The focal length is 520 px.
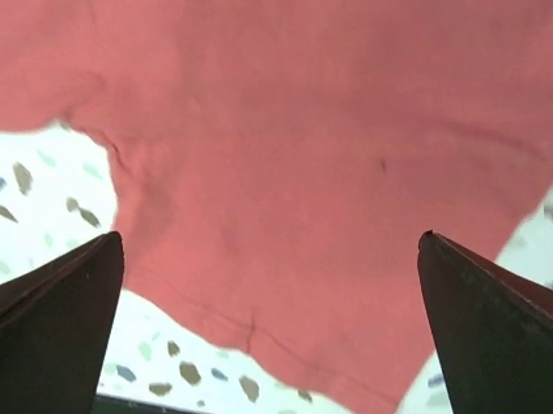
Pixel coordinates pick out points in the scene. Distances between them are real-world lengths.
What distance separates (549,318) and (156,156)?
21.7 cm

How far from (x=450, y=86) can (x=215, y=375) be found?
8.92 inches

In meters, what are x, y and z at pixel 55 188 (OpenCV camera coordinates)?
(-0.128, -0.011, 0.296)

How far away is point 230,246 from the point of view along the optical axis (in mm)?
282

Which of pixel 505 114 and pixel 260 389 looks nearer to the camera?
pixel 505 114

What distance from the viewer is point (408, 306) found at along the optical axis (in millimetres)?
270

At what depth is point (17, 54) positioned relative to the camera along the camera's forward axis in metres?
0.261

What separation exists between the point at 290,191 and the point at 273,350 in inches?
4.19

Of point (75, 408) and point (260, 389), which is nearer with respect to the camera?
point (75, 408)

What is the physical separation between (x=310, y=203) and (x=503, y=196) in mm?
89

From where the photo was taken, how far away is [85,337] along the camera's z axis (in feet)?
0.394

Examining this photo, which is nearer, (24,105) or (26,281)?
(26,281)

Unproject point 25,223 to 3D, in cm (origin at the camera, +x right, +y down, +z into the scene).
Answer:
(-15.5, 1.0, 31.6)

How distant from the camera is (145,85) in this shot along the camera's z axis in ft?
0.823

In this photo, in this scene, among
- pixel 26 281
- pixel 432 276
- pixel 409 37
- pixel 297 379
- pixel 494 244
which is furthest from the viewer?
pixel 297 379

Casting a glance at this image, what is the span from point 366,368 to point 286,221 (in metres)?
0.101

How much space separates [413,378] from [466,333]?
0.193m

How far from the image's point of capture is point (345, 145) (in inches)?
9.41

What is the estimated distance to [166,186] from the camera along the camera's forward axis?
0.275m

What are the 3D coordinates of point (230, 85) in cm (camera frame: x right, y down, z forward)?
(-2.2, -5.7, 24.0)

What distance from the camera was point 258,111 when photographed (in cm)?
24.2

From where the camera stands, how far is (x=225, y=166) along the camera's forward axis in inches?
10.26

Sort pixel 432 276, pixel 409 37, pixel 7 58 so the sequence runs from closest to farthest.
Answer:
pixel 432 276 → pixel 409 37 → pixel 7 58
